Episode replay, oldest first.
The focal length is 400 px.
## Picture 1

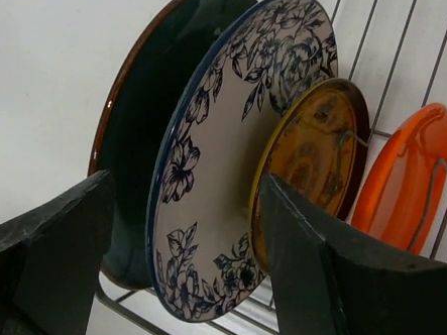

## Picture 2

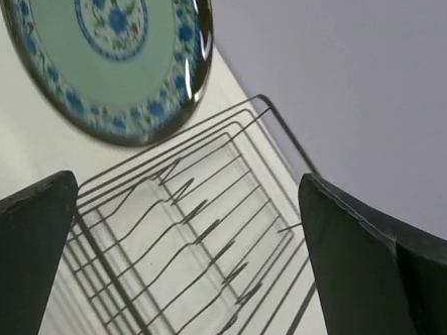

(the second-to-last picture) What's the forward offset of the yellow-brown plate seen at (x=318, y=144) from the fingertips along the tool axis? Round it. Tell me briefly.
0.09 m or so.
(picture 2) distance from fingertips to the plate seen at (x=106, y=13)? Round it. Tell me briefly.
It measures 0.12 m.
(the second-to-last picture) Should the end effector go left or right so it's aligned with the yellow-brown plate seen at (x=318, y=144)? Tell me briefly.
For the yellow-brown plate seen at (x=318, y=144), it's right.
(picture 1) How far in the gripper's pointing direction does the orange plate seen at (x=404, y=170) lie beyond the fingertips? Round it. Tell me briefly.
About 0.05 m along the axis.
